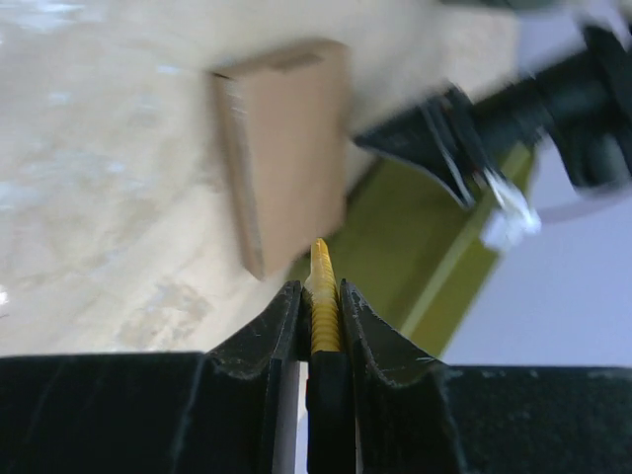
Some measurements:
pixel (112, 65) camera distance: 23.6 cm
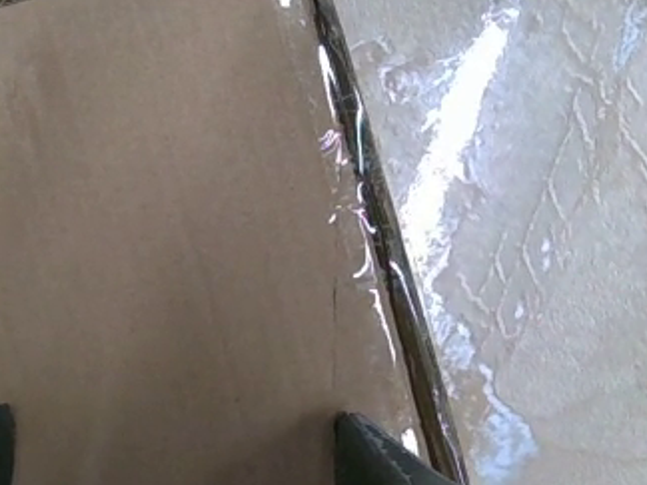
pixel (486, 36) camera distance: 19.0 cm
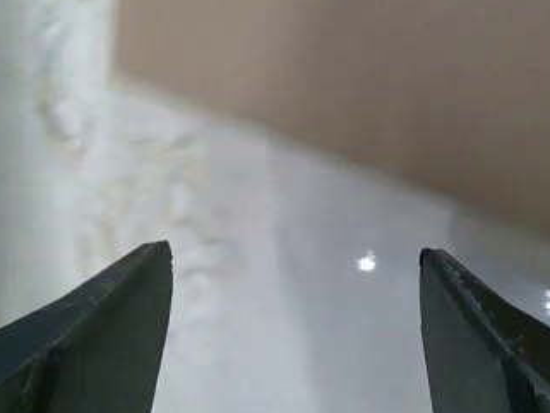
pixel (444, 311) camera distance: 11.9 cm
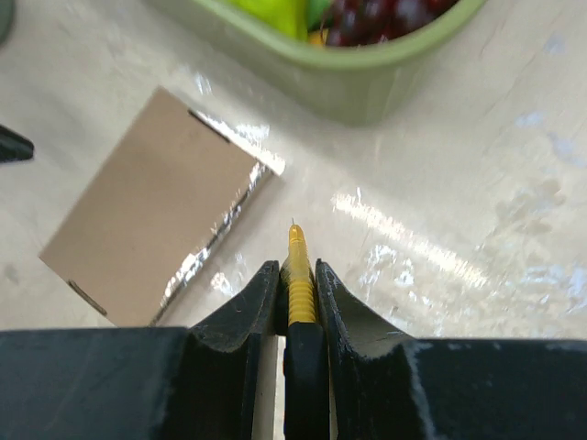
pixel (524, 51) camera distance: 31.9 cm
